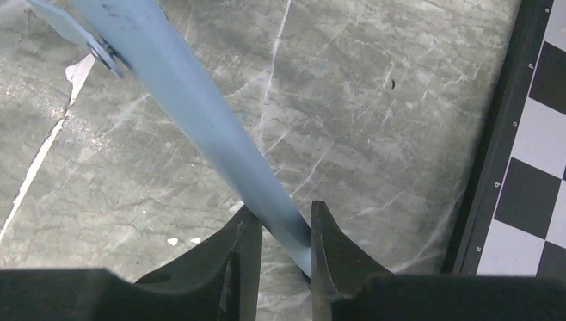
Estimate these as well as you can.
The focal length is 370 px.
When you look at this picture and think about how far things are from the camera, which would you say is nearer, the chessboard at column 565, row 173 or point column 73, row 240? point column 73, row 240
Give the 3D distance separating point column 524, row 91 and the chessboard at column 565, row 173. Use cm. 5.2 centimetres
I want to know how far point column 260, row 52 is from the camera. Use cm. 19.5 centimetres
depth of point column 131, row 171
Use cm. 18.0 centimetres
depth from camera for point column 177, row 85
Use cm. 9.3 centimetres
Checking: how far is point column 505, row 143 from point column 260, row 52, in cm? 14.1 centimetres
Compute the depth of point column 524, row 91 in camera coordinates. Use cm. 20.0 centimetres
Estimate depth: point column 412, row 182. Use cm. 20.6 centimetres
